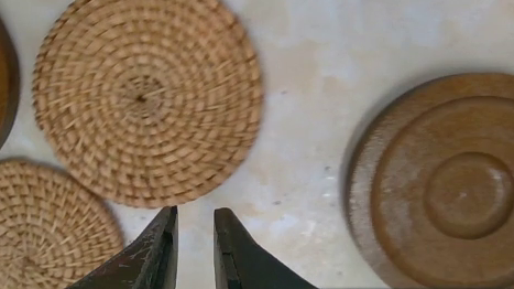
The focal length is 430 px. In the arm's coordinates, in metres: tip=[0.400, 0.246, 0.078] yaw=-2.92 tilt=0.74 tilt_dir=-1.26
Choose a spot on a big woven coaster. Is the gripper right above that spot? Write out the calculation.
Big woven coaster: pixel (148, 89)
Where the gripper would land: (207, 178)
Error right in the image ≈ -0.028 m
Error up in the image ≈ 0.041 m
Image right, in the arm's axes = (cos(yaw), sin(yaw)) = (cos(-2.92), sin(-2.92)) = (-0.976, -0.220)
Image up, in the arm's axes = (-sin(yaw), cos(yaw)) = (0.220, -0.976)
Move = error right × image right + error up × image up = -0.028 × (-0.976, -0.220) + 0.041 × (0.220, -0.976) = (0.036, -0.034) m
Target = tip + move = (0.400, 0.246) + (0.036, -0.034) = (0.436, 0.212) m
Length of the move = √(0.036² + (-0.034)²) = 0.050 m
Lined up (within 0.02 m)? 0.050 ≥ 0.02, so no
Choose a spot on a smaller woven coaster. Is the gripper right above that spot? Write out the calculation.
Smaller woven coaster: pixel (29, 226)
Where the gripper would land: (207, 178)
Error right in the image ≈ -0.089 m
Error up in the image ≈ -0.027 m
Image right, in the arm's axes = (cos(yaw), sin(yaw)) = (cos(-2.92), sin(-2.92)) = (-0.976, -0.220)
Image up, in the arm's axes = (-sin(yaw), cos(yaw)) = (0.220, -0.976)
Move = error right × image right + error up × image up = -0.089 × (-0.976, -0.220) + (-0.027) × (0.220, -0.976) = (0.081, 0.046) m
Target = tip + move = (0.400, 0.246) + (0.081, 0.046) = (0.481, 0.292) m
Length of the move = √(0.081² + 0.046²) = 0.093 m
Lined up (within 0.02 m)? 0.093 ≥ 0.02, so no
